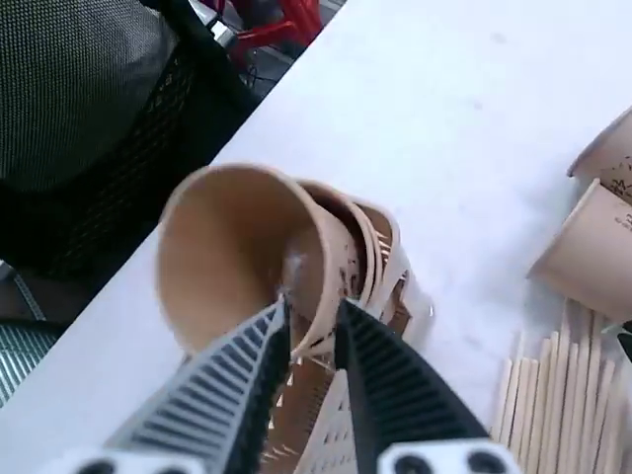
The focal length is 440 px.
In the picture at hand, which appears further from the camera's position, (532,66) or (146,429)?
(532,66)

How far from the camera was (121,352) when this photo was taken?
0.433m

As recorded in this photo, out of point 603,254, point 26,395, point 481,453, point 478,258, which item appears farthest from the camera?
point 26,395

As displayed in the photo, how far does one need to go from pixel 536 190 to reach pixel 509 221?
0.030m

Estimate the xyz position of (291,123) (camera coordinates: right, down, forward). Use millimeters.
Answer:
(-25, -111, 432)

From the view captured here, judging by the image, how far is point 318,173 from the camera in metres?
0.404

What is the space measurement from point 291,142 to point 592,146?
0.251m

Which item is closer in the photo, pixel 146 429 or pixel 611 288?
pixel 146 429

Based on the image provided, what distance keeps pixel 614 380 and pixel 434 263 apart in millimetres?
133

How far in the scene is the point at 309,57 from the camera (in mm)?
446

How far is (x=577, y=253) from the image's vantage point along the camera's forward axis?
254 millimetres

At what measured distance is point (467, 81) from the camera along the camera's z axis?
1.216ft

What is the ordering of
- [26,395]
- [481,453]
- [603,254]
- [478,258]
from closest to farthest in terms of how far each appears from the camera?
[481,453], [603,254], [478,258], [26,395]

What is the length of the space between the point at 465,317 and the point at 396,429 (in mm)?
248

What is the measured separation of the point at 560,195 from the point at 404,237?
0.113 metres

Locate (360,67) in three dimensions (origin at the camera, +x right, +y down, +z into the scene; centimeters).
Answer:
(4.1, -16.0, 41.8)

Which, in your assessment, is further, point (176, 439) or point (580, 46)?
point (580, 46)

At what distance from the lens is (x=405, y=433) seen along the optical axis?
8.7 cm

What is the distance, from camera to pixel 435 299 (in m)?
0.330

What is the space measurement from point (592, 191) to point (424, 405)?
0.207 metres

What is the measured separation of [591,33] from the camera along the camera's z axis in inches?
13.46

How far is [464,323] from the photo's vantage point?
0.318 m

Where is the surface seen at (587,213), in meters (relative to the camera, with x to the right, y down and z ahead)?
(0.149, -0.014, 0.248)
